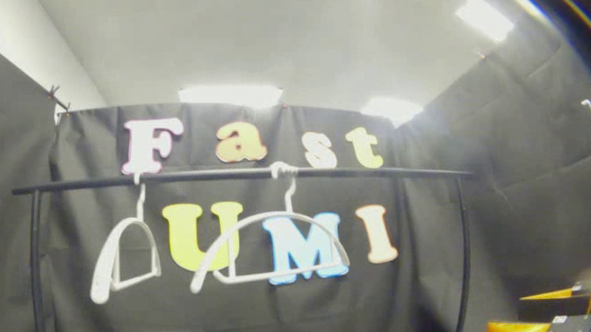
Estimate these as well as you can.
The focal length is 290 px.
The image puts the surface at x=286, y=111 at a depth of 5.0 feet.
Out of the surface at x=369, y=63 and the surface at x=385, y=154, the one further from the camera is the surface at x=369, y=63.
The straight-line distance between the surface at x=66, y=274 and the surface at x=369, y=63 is 10.4 feet.
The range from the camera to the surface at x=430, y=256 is 4.0 feet.
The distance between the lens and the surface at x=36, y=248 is 1.1 feet.
